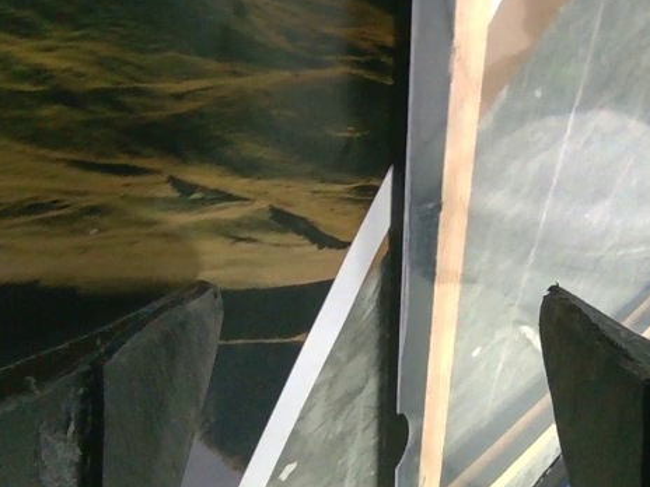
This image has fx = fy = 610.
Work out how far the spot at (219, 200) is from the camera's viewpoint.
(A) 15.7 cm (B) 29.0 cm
A
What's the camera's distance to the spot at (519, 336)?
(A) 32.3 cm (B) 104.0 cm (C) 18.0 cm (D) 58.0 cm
A
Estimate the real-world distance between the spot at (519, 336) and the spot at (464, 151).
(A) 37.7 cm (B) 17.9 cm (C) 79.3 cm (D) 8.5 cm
B
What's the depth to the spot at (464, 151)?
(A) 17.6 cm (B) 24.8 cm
A
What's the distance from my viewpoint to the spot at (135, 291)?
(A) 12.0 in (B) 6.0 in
B
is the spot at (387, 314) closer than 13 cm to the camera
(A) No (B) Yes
A
